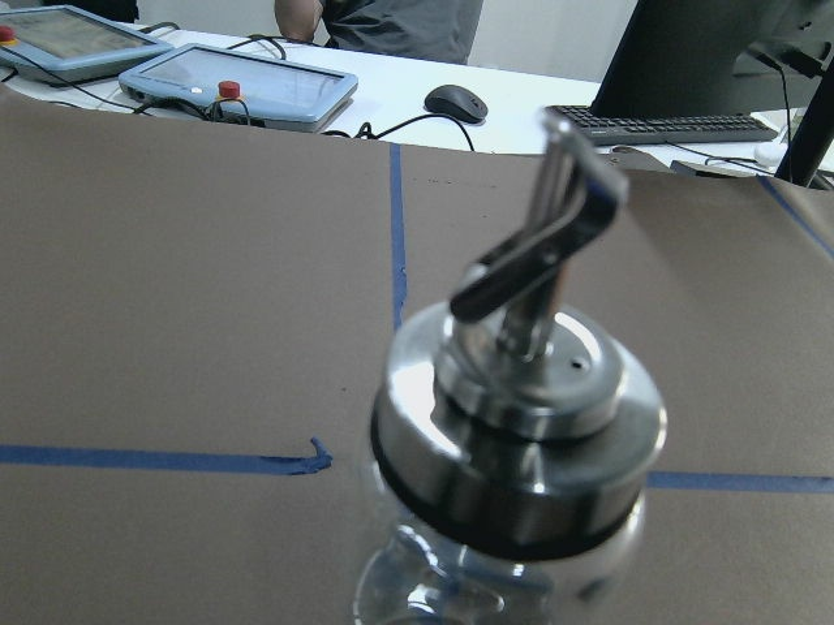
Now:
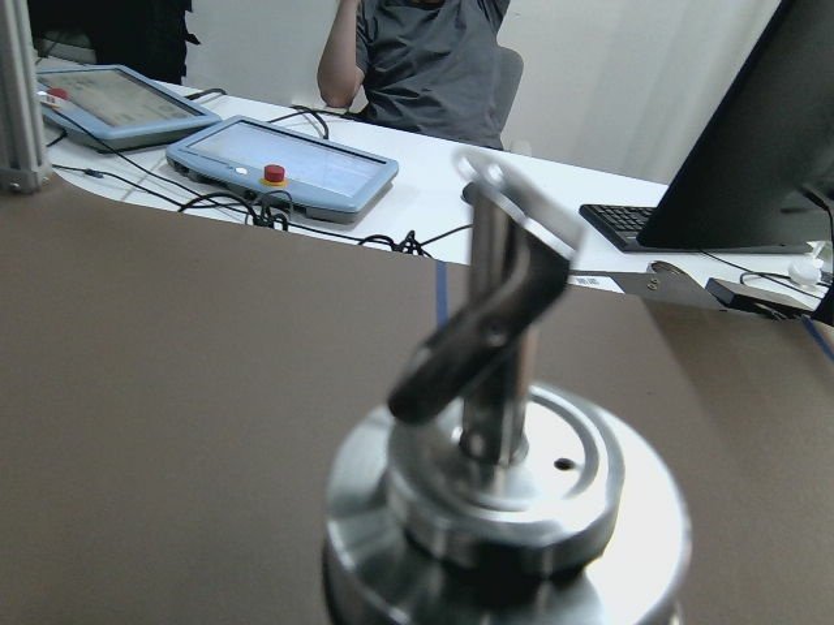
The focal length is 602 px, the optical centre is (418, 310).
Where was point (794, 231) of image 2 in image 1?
[748, 96]
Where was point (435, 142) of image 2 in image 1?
[395, 60]
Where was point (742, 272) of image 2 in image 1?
[707, 158]
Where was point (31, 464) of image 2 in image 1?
out of view
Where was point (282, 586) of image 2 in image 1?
[241, 396]
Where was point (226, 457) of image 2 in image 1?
[183, 302]
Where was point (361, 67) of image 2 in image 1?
[320, 0]
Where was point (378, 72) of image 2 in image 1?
[336, 3]
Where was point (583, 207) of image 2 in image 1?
[547, 108]
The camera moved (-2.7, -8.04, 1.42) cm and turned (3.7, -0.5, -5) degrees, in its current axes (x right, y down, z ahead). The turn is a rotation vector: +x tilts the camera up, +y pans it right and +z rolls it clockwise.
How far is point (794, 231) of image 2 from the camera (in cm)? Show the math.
In image 1: (748, 96)
Lens distortion: small
Without the rotation = (748, 96) rotated by (-3.7, 0.5, 5) degrees = (764, 167)
Parallax in y = 167 - 231 = -64 px
Pixels from centre = 167 - 310 = -143 px
Depth = (focal length * move down - pixels from centre * move ahead) / parallax = (602 * (-8.04) - (-143) * 1.42) / (-64) = (-4840.08 - (-203.06)) / (-64) = -4637.02 / (-64) = 72.5 cm
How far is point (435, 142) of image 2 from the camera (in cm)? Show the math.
In image 1: (395, 60)
Lens distortion: small
Without the rotation = (395, 60) rotated by (-3.7, 0.5, 5) degrees = (420, 104)
Parallax in y = 104 - 142 = -38 px
Pixels from centre = 104 - 310 = -206 px
Depth = (focal length * move down - pixels from centre * move ahead) / parallax = (602 * (-8.04) - (-206) * 1.42) / (-38) = (-4840.08 - (-292.52)) / (-38) = -4547.56 / (-38) = 119.7 cm
